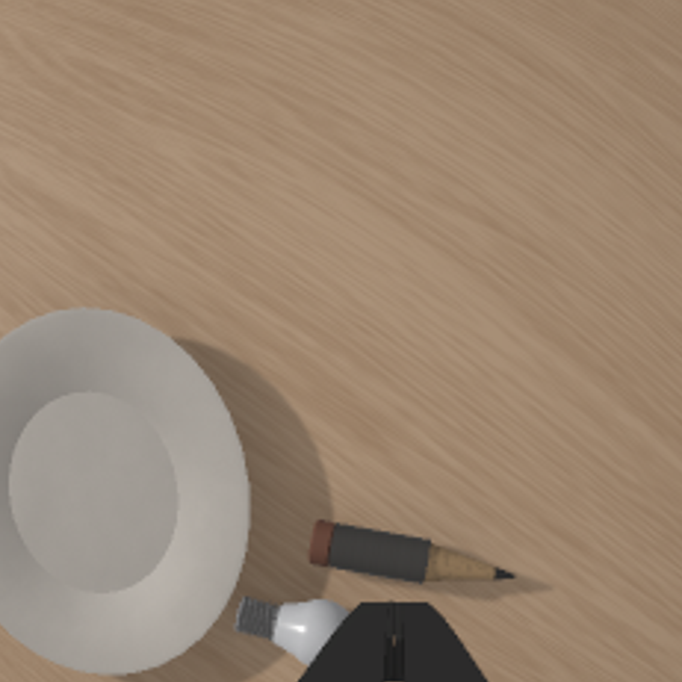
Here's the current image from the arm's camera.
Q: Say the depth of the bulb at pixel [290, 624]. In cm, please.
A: It's 21.4 cm away.
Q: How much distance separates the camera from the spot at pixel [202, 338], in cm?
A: Somewhere near 25.5 cm.
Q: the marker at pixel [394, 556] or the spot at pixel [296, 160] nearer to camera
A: The marker at pixel [394, 556] is closer.
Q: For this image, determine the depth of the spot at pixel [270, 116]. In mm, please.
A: The depth is 263 mm.
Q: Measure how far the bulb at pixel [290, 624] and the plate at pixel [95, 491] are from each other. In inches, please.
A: 4.3 in or so.
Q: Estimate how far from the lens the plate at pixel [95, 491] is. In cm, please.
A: The depth is 24.9 cm.
